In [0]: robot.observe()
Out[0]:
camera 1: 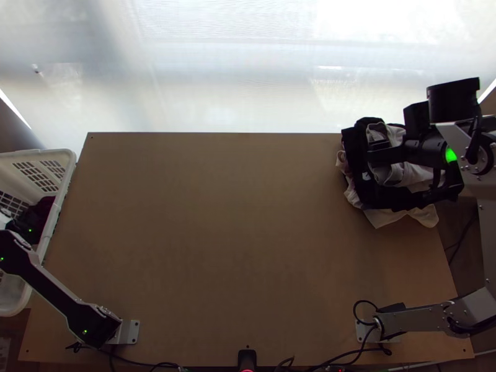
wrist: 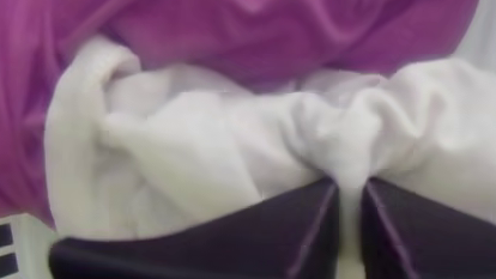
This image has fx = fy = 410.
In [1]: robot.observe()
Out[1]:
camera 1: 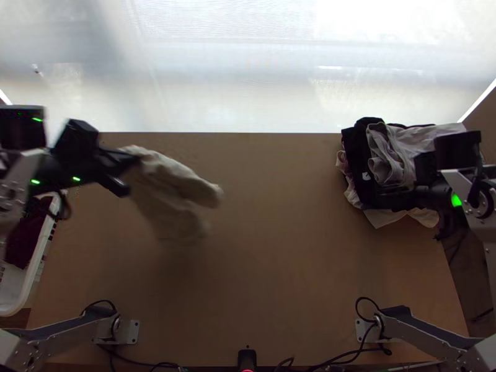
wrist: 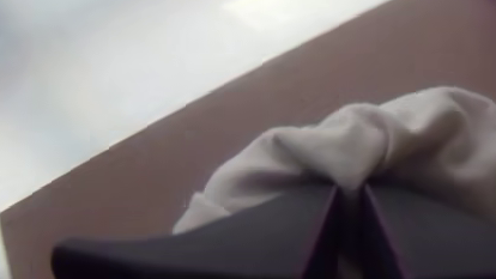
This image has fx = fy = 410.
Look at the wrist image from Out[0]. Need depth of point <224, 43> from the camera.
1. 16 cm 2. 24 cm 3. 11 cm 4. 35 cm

3

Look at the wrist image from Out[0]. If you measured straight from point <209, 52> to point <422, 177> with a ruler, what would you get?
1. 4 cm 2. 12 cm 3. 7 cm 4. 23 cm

3

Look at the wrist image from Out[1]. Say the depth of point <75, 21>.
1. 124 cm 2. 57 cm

2

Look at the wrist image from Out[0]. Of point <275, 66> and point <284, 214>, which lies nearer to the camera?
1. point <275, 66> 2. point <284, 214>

2

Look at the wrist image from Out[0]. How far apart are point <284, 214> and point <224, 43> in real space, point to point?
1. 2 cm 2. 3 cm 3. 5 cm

3

